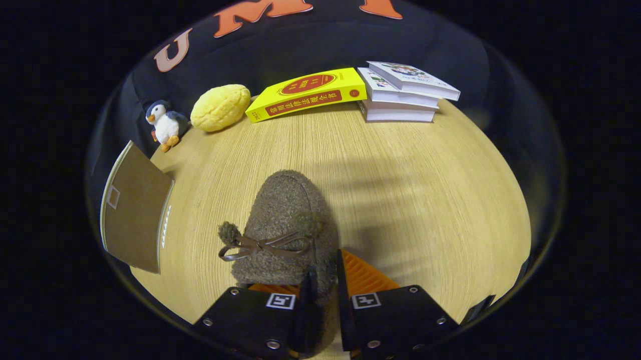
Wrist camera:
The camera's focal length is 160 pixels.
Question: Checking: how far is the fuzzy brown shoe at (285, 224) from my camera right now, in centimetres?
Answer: 12.5

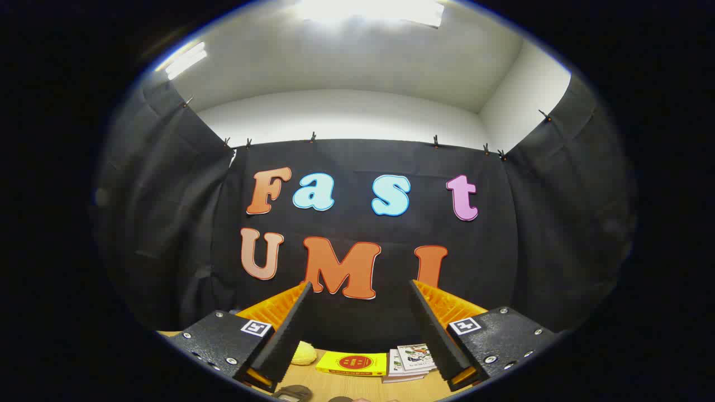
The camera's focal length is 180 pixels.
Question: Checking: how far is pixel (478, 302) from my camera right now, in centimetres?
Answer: 63.2

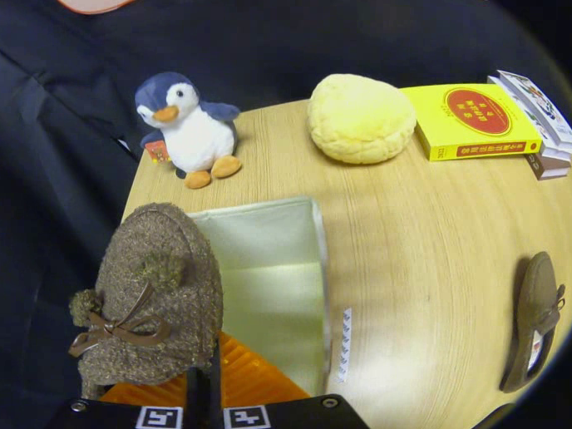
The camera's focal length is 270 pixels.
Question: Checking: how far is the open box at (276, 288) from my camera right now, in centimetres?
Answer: 33.0

